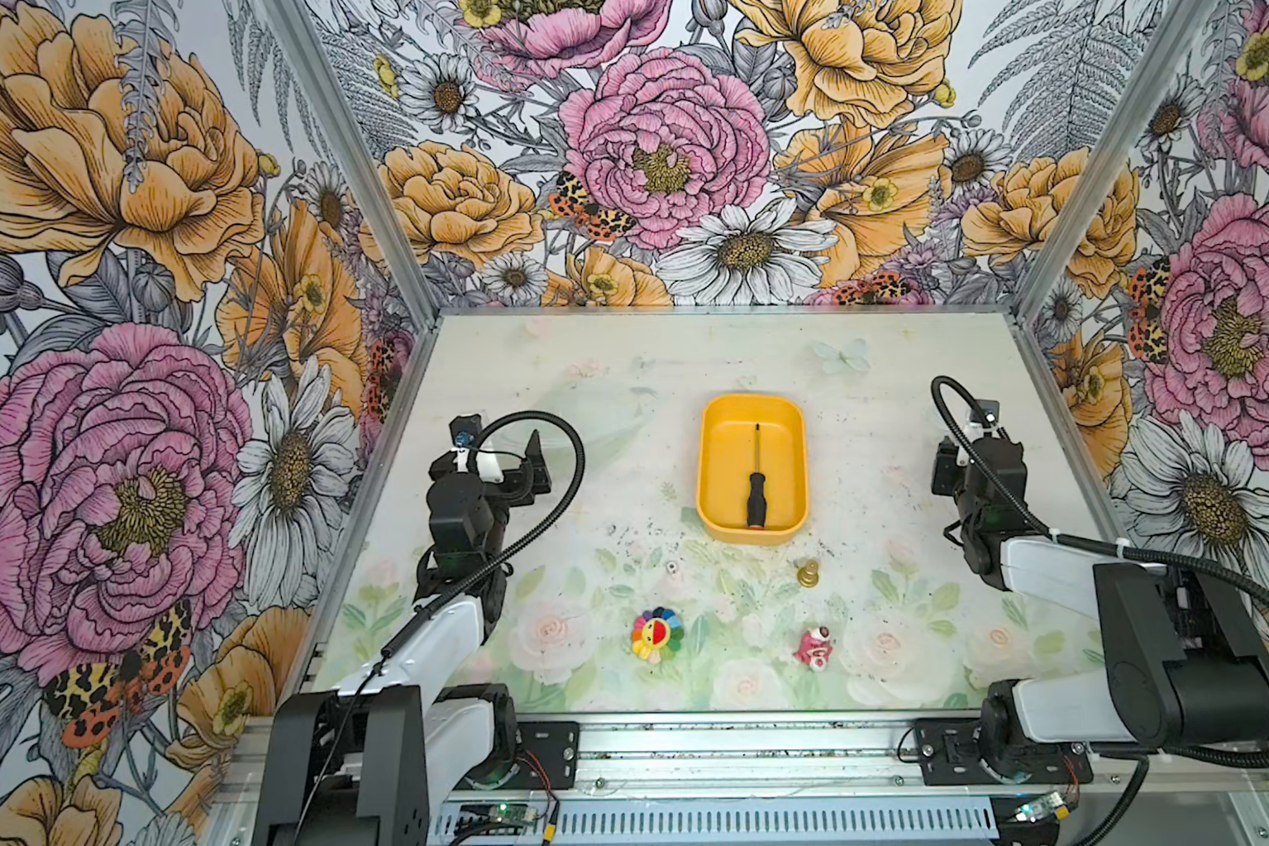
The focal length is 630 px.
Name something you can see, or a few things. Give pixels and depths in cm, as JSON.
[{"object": "rainbow flower toy", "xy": [657, 633], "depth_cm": 82.9}, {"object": "pink strawberry bear toy", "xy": [815, 648], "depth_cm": 79.4}]
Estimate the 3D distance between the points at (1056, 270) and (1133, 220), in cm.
20.6
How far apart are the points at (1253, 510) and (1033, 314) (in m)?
0.57
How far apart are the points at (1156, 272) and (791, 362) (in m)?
0.57
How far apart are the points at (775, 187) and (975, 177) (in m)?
0.34
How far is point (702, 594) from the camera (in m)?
0.89
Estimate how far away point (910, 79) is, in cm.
93.5
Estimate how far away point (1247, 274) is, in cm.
77.7
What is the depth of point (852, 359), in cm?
116.8
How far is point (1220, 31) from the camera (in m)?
0.81
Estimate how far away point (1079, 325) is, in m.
1.11
